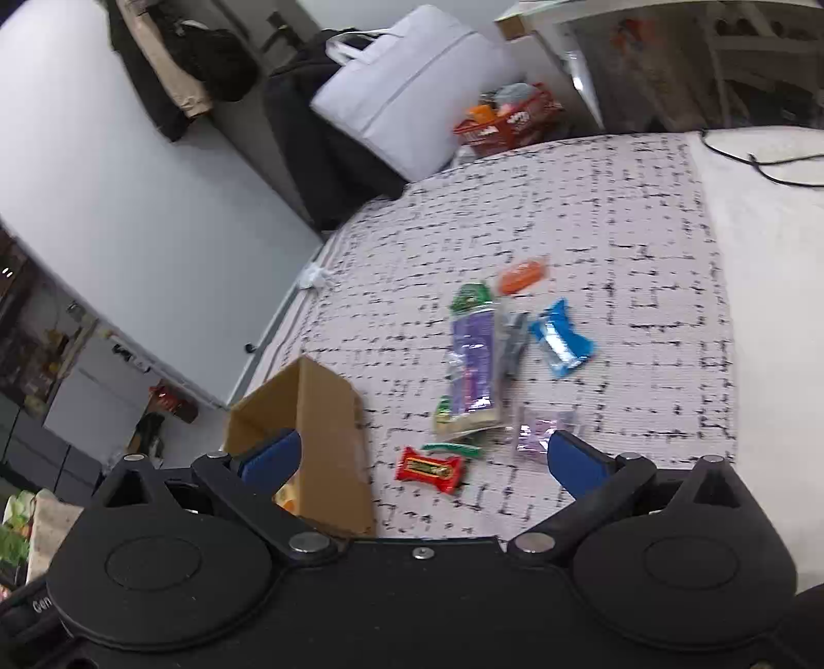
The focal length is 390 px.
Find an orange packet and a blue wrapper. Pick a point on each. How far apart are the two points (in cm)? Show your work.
Orange packet: pixel (523, 276), depth ≈ 39.2 cm
Blue wrapper: pixel (562, 340), depth ≈ 31.4 cm
Offset in the image plane ≈ 6.9 cm
Depth offset = 39.2 − 31.4 = 7.8 cm
Total distance = √(offset in the image plane² + depth offset²) = √(6.9² + 7.8²) = 10.4 cm
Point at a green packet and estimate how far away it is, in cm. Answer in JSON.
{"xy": [471, 296], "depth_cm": 39.3}
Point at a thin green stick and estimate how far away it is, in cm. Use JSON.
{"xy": [453, 449], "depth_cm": 32.2}
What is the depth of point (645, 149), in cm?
40.3
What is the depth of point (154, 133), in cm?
111.3
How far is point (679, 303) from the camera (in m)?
0.286
